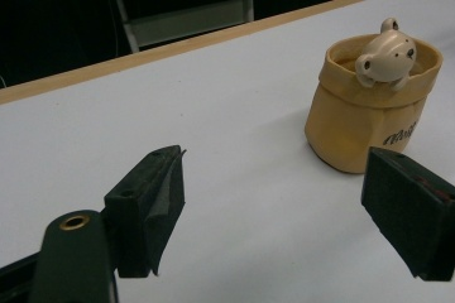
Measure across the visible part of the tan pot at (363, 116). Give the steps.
Real size ≈ 7.5 cm
Opposite edges: (319, 83), (419, 119)
Apparent size = sqrt((419 - 319)^2 + (119 - 83)^2) = 106 px
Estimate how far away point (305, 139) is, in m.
0.243
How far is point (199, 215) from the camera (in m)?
0.191
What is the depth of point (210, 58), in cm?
37.2
